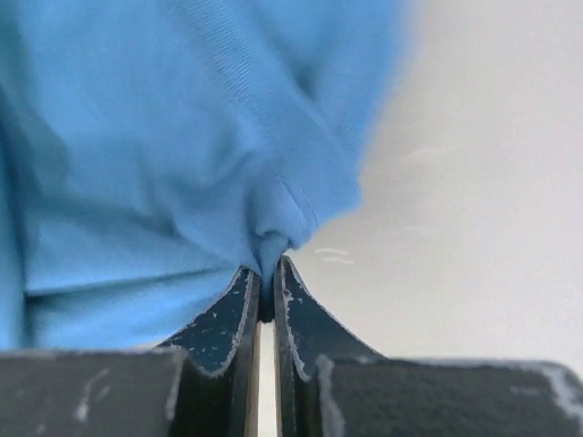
Quick one: depth of point (443, 232)? Use a full sentence.
Answer:
In this image, the depth of point (443, 232) is roughly 7.0 inches.
Between point (67, 126) and point (171, 125), how far is it? Use a full sentence.
Answer:
Taking depth into account, point (171, 125) and point (67, 126) are 1.4 inches apart.
Tell me the distance between the camera and point (301, 250). Use a full sentence.
Answer:
The depth of point (301, 250) is 6.9 inches.
Where along the depth axis is point (171, 125), counting from the camera? Use a full sentence.
Answer:
Point (171, 125) is at a depth of 6.0 inches.
Estimate depth: point (443, 31). Use a full sentence.
Answer:
The estimated depth of point (443, 31) from the camera is 6.1 inches.
